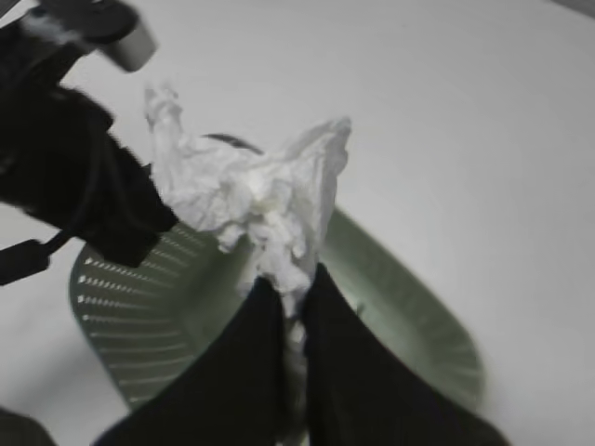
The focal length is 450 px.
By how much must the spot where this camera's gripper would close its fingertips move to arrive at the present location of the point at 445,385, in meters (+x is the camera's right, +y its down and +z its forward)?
(0.093, 0.087, 0.168)

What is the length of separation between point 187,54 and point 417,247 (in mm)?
324

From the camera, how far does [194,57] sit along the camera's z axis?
0.49 m

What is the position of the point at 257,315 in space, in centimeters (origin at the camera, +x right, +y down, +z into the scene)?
(-0.9, 2.2, 9.1)

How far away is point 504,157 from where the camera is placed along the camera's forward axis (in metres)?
0.34

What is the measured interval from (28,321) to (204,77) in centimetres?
28.3

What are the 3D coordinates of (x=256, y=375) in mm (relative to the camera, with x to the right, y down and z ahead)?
(-7, 27, 72)

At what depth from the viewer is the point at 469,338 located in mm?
295

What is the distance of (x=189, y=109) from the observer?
1.504ft

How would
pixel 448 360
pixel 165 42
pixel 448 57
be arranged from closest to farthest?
pixel 448 360, pixel 448 57, pixel 165 42

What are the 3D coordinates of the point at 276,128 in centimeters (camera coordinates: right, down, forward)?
(-2.1, -7.1, 41.9)

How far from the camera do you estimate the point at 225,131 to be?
435 mm

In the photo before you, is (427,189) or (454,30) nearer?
(427,189)

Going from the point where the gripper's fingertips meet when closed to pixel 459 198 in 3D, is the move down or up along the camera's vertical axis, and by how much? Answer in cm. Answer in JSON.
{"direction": "up", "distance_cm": 3.1}

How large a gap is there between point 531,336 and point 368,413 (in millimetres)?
271

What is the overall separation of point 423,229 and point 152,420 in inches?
11.79

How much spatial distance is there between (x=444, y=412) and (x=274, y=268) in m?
0.05

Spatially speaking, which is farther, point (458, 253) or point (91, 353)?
point (91, 353)

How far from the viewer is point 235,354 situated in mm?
78

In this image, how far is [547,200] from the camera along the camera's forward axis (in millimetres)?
322

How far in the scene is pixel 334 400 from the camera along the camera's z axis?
65 millimetres

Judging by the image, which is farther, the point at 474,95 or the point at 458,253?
the point at 474,95

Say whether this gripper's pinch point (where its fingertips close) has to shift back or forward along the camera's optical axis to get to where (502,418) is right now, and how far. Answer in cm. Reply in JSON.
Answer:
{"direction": "forward", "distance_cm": 15.3}

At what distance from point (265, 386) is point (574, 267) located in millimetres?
295

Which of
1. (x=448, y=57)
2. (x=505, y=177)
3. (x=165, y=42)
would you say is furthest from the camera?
(x=165, y=42)

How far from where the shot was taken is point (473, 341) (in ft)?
0.97

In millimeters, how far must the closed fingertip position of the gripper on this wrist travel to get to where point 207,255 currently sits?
240
